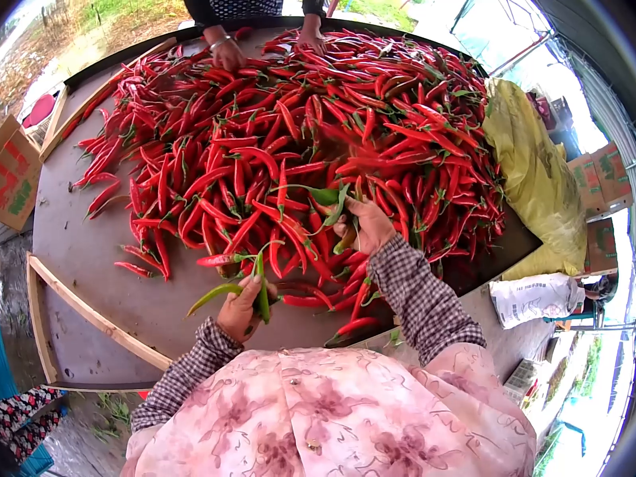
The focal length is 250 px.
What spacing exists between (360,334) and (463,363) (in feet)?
1.052

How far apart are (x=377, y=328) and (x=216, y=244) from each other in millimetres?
416

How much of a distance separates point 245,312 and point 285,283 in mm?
160

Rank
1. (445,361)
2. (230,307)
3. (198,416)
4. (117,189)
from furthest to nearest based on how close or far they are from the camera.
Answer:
(117,189), (230,307), (445,361), (198,416)

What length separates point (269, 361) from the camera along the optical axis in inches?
11.29

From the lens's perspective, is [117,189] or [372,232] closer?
[372,232]

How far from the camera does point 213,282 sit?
48.2 centimetres

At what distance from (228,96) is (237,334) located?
0.607 meters

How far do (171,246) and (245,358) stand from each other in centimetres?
31.9

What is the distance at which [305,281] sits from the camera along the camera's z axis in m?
0.518

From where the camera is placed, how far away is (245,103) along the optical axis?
582 mm

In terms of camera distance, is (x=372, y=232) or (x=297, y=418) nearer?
(x=297, y=418)

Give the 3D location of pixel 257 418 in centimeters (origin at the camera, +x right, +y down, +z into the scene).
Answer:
(-5.4, 16.8, 17.7)

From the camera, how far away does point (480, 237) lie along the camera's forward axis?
2.033ft

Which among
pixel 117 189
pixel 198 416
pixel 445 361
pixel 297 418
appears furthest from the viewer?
pixel 117 189

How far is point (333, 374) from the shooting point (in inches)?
9.25

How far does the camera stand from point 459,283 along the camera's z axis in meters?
0.600

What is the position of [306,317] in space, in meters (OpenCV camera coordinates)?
(-0.024, 0.171, 0.514)

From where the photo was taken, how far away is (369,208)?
0.368 metres

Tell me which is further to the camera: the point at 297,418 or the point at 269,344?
the point at 269,344

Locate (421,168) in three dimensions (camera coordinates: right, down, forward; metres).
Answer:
(0.264, -0.179, 0.567)

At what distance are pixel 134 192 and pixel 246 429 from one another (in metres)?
0.532

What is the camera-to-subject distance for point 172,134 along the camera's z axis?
484 millimetres
